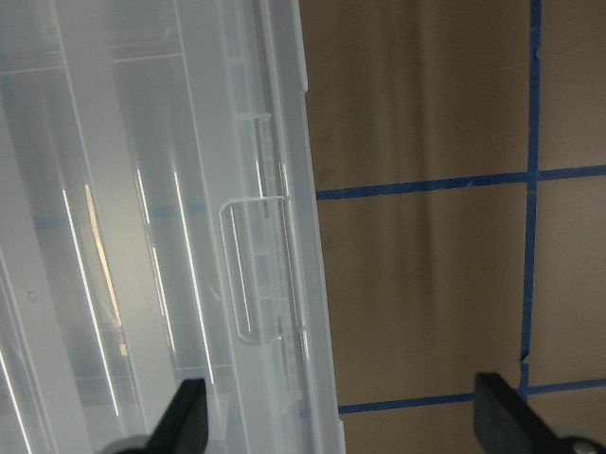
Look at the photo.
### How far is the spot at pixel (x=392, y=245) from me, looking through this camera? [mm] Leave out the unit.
443

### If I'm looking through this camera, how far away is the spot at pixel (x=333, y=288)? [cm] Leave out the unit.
45.2

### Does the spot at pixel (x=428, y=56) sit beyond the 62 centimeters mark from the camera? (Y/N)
N

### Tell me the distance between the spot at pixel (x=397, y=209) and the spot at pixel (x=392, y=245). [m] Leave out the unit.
0.037

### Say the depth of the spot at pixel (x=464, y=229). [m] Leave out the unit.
0.441

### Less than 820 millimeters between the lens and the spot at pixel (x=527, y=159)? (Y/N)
Y

